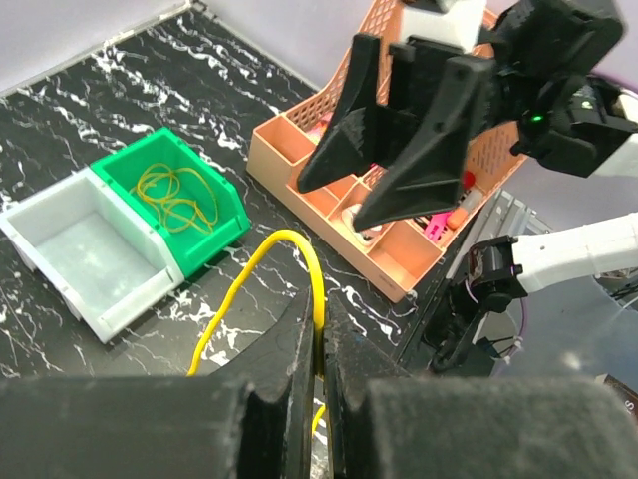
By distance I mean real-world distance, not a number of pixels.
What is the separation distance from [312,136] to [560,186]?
0.459 m

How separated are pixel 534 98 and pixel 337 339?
329 mm

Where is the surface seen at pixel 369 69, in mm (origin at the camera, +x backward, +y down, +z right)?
(-308, -121, 36)

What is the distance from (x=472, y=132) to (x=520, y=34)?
0.304 ft

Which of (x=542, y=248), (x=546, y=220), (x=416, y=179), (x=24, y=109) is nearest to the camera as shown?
(x=416, y=179)

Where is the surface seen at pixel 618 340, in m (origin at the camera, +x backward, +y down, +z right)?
(-0.736, 0.177, 0.523)

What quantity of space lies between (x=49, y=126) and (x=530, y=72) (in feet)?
2.162

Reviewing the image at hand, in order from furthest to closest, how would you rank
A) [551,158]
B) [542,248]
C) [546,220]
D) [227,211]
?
1. [546,220]
2. [227,211]
3. [542,248]
4. [551,158]

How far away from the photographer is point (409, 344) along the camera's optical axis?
2.050 feet

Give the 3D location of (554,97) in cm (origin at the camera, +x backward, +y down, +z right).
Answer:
(-33.1, -11.0, 18.4)

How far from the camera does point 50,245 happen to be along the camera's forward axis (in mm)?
556

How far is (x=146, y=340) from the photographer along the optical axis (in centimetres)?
53.0

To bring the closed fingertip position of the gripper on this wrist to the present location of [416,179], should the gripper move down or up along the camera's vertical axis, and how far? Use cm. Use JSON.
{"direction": "up", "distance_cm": 5.8}

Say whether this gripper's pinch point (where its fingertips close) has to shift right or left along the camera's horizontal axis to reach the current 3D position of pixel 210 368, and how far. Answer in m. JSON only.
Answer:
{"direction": "left", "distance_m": 0.133}

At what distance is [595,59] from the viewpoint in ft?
1.010

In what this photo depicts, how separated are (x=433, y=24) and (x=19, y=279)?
540 millimetres

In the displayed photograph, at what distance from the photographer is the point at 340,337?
98mm

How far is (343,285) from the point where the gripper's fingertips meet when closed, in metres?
0.501

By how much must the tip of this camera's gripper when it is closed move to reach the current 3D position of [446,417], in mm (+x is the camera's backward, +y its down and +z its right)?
(118, -6, 10)

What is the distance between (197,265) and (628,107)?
489 mm

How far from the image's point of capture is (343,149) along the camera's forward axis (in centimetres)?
32.6

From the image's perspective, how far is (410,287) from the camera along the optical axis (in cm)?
62.5

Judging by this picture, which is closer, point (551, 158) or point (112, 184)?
point (551, 158)

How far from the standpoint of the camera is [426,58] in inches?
11.30

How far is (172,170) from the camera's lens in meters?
0.644

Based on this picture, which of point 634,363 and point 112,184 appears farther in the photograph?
point 634,363

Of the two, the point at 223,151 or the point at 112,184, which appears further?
the point at 223,151
